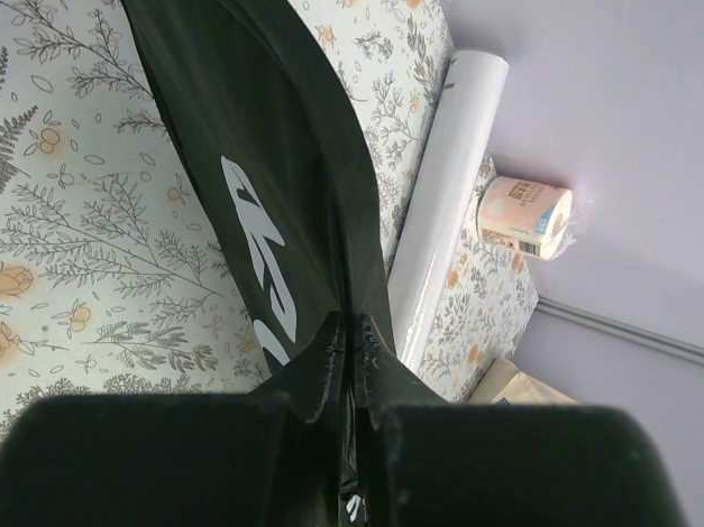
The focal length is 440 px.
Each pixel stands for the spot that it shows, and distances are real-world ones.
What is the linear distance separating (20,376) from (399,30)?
0.420 metres

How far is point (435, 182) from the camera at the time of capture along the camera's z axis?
48.0 centimetres

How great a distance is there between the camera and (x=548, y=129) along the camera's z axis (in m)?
0.558

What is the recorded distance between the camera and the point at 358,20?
0.385 meters

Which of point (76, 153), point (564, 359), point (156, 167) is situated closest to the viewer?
point (76, 153)

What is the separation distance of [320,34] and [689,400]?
0.996 m

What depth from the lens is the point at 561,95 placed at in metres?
0.500

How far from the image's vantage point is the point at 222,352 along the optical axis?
37.3cm

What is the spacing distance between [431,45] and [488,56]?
0.062m

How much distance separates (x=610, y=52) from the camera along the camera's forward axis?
423 mm

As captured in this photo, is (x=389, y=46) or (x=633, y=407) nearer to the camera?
(x=389, y=46)

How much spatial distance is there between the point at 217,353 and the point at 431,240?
25.4cm

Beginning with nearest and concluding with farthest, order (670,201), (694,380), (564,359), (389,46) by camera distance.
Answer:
(389,46)
(670,201)
(694,380)
(564,359)

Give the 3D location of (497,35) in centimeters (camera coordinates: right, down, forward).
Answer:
(15.8, -24.8, 47.2)

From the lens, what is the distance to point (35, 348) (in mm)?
263

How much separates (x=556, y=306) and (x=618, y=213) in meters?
0.484

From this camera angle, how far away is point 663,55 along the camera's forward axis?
399 mm

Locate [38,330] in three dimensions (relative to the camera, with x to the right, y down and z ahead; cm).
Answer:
(-18.9, 4.0, 26.2)

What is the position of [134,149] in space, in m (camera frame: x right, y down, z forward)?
(-0.137, -0.072, 0.275)

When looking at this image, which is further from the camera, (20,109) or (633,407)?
(633,407)

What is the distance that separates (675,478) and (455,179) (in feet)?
2.631

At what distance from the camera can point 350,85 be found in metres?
0.399

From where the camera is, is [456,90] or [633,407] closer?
[456,90]
